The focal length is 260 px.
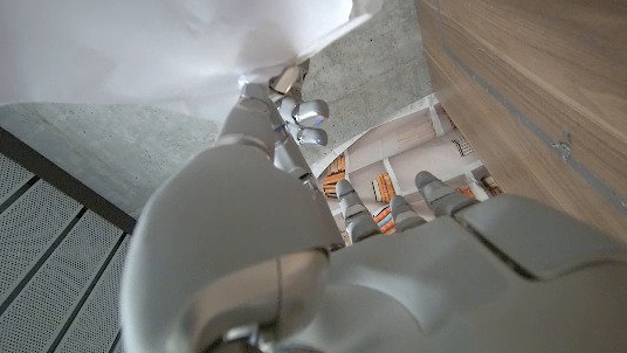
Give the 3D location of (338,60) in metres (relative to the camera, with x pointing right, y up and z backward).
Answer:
(0.089, 0.375, -0.902)

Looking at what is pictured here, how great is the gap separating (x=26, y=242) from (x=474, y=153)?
1.587 m

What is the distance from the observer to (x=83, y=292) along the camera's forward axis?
1113mm

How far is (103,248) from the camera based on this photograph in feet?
4.031

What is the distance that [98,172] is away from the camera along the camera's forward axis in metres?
1.191

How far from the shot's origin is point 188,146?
110.6cm

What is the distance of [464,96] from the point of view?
24.55 inches

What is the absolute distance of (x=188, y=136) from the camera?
42.27 inches

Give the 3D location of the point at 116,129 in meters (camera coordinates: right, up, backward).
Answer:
(-0.774, 0.172, -1.055)

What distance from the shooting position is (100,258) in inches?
47.22

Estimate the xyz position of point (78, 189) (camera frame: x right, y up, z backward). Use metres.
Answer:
(-1.048, -0.054, -1.212)

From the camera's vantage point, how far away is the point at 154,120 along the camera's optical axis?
1.031 metres

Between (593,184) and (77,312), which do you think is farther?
(77,312)

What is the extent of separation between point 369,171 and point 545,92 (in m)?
0.623

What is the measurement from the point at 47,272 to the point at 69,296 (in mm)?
114

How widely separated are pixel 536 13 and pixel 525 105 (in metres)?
0.131

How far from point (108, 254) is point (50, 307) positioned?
256mm

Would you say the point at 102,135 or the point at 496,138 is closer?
the point at 496,138

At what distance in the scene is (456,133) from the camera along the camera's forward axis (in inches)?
32.32

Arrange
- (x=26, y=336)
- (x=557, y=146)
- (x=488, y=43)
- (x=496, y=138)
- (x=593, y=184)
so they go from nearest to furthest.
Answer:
(x=593, y=184)
(x=557, y=146)
(x=488, y=43)
(x=496, y=138)
(x=26, y=336)

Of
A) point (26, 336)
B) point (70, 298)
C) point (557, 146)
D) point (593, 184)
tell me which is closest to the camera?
point (593, 184)

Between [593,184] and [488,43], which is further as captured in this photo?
[488,43]

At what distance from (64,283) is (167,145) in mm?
628
